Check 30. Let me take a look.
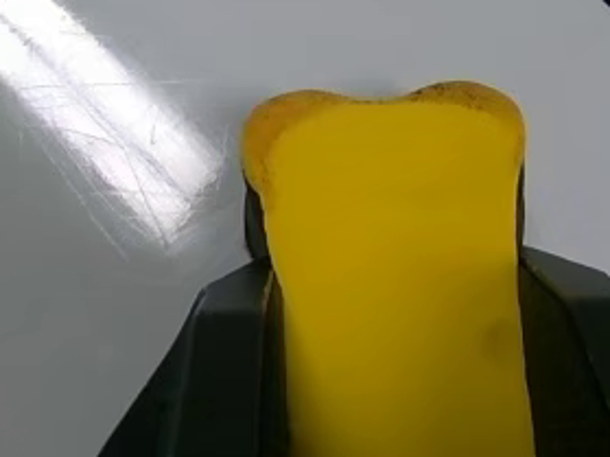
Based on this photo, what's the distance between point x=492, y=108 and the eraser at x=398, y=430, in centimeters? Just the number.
3.9
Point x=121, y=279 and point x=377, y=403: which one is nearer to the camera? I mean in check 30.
point x=377, y=403
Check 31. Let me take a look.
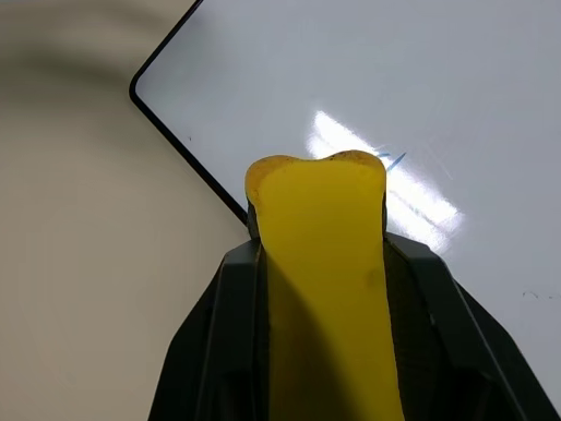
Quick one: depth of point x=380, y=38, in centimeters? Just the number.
20.3
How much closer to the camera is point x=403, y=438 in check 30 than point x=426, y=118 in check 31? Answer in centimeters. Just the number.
9.8
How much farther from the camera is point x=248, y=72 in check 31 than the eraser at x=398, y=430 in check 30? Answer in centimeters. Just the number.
14.2
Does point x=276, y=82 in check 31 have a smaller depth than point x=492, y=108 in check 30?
No
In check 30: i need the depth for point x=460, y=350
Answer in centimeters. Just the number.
9.0
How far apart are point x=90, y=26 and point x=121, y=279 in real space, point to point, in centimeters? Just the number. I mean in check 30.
3.8
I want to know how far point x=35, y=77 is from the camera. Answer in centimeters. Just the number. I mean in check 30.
12.6
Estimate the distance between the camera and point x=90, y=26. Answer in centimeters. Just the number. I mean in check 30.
12.8
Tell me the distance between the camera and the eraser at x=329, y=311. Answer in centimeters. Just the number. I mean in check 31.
8.9
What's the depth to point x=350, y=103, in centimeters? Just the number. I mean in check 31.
20.1
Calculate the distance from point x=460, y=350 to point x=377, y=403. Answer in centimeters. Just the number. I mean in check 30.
1.0
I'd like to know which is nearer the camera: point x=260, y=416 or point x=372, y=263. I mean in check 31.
point x=260, y=416
